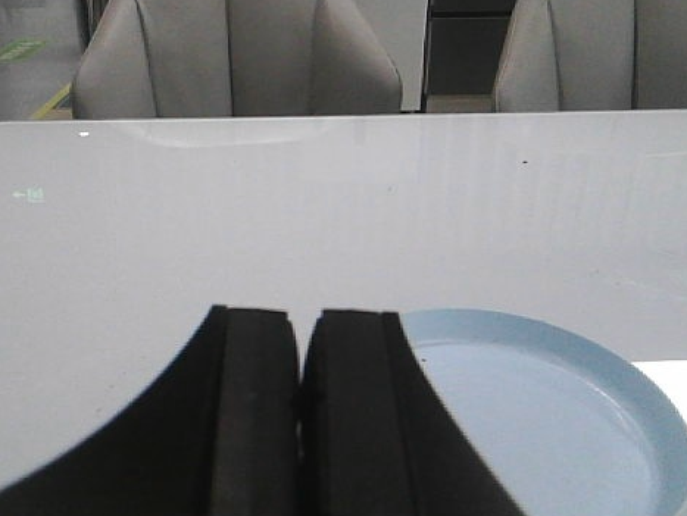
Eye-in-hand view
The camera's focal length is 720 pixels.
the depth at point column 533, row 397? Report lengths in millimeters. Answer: The depth is 415 millimeters.
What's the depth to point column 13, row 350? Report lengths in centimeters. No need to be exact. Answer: The camera is 44 centimeters from point column 13, row 350.
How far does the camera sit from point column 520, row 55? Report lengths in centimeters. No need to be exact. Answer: It's about 102 centimeters away.
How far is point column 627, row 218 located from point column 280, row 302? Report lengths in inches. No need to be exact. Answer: approx 13 inches
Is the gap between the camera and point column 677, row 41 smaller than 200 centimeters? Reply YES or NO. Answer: YES
